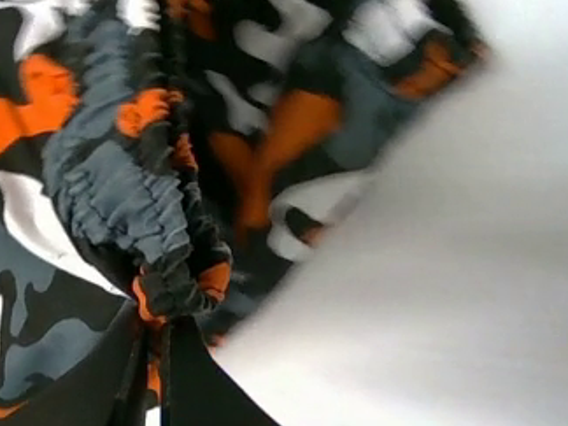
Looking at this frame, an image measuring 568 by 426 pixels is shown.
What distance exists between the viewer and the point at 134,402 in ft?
0.293

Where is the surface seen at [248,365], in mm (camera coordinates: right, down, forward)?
(-18, 74, 330)

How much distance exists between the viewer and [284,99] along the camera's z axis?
242mm

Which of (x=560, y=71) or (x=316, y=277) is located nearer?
(x=560, y=71)

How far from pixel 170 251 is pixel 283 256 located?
0.130 meters

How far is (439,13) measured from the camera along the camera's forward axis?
23.2 centimetres

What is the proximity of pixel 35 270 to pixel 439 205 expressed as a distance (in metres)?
0.147

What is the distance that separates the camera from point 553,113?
237mm

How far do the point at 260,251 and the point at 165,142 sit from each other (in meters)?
0.115

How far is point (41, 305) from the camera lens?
19.7 centimetres

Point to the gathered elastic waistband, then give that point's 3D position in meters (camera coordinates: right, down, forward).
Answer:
(135, 195), at (-0.030, -0.004, 0.138)

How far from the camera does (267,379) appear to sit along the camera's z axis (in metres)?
0.328

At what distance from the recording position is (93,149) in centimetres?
14.7

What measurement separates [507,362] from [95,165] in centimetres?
19.5

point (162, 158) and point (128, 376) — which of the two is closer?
point (128, 376)

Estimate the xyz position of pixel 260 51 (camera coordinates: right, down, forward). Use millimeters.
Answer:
(-9, -56, 240)

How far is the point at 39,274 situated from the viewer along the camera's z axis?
19.8cm

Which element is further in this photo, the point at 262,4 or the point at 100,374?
the point at 262,4
